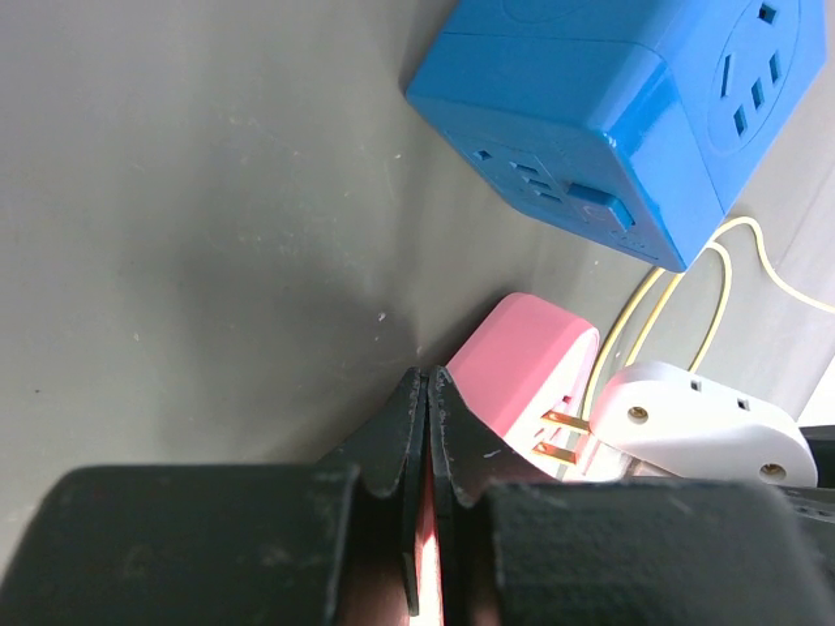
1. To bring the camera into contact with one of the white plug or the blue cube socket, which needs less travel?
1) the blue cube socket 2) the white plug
1) the blue cube socket
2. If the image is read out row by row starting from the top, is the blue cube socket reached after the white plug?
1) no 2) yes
1) no
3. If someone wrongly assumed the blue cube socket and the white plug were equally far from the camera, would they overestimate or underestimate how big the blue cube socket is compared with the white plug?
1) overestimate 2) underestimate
1) overestimate
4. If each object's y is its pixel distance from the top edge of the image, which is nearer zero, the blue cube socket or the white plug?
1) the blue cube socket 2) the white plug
1) the blue cube socket
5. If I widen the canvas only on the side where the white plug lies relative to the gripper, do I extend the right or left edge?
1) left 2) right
2) right
